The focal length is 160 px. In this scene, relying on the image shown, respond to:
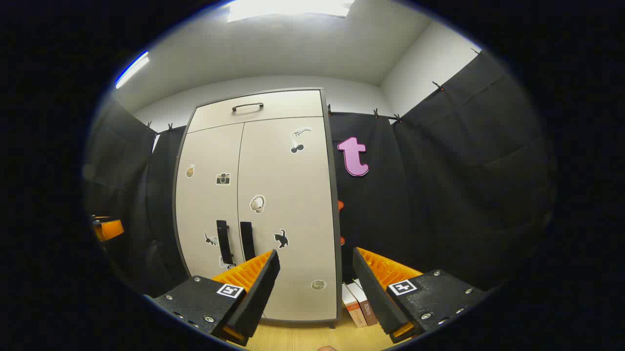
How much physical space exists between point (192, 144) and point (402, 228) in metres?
1.187

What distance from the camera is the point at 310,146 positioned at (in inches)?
17.78

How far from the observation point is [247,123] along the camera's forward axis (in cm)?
46.8

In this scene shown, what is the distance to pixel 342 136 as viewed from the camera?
0.982 meters

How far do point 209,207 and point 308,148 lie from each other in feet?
1.196

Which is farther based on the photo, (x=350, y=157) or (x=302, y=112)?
(x=350, y=157)

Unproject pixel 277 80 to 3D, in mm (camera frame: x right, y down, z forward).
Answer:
(-479, -1476, 1630)

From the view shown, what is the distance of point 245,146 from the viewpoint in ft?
1.458

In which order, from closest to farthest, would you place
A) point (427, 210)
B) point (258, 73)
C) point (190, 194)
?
1. point (190, 194)
2. point (427, 210)
3. point (258, 73)

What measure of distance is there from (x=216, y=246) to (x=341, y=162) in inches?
32.18

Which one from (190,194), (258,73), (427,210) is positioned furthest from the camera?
(258,73)

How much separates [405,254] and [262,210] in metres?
0.941

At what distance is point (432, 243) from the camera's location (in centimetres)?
64.3

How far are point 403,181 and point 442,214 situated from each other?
0.374 meters

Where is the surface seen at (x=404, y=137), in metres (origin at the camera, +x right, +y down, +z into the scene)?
(0.676, -0.356, 0.982)

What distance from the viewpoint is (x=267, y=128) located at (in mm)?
466

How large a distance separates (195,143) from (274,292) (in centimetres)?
63.0

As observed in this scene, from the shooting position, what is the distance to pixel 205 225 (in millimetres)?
376

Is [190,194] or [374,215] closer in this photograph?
[190,194]

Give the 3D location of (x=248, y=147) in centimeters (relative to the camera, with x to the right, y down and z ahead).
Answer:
(-20.2, -11.2, 44.5)

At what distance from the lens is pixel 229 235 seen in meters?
0.377

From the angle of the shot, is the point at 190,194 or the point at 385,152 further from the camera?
the point at 385,152

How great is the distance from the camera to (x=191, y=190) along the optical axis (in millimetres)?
398
